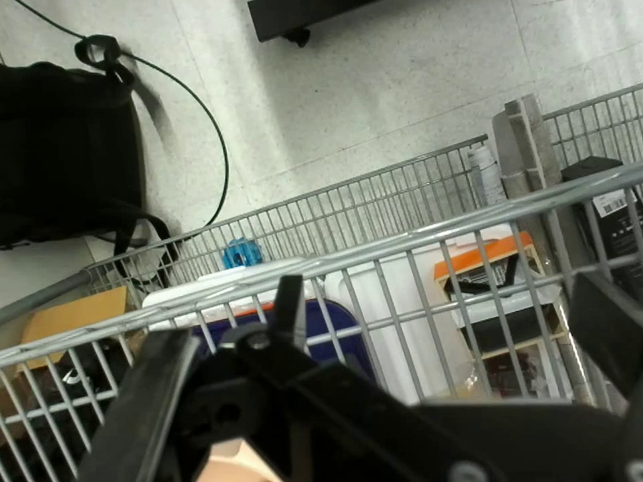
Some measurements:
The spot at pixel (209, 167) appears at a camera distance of 1055 mm.
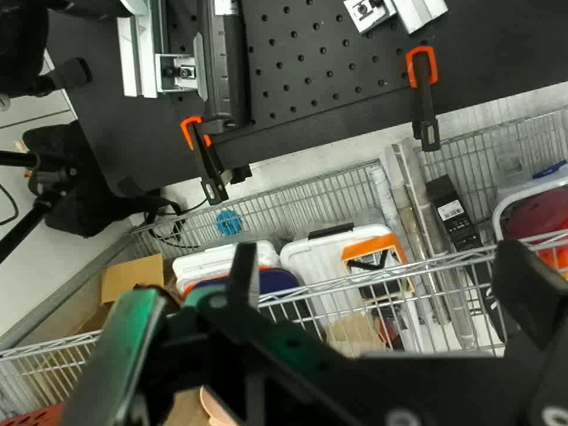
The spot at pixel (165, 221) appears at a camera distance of 1410 mm.
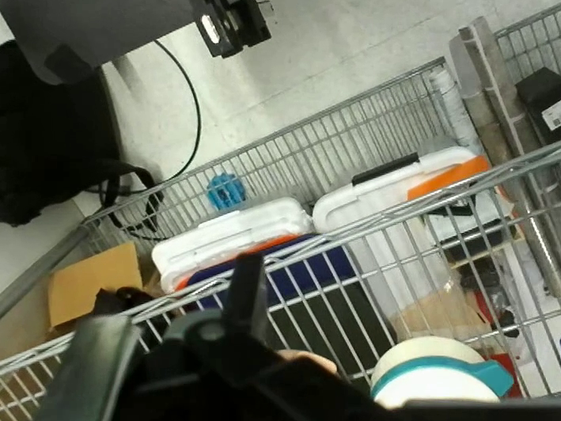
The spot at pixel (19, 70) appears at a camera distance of 966 mm.
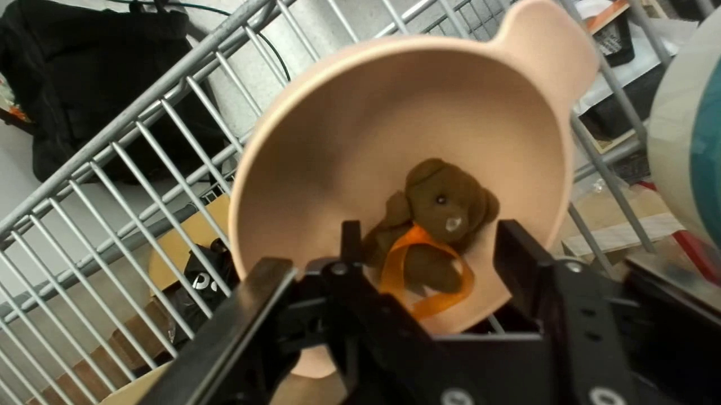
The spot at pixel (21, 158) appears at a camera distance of 677 mm.
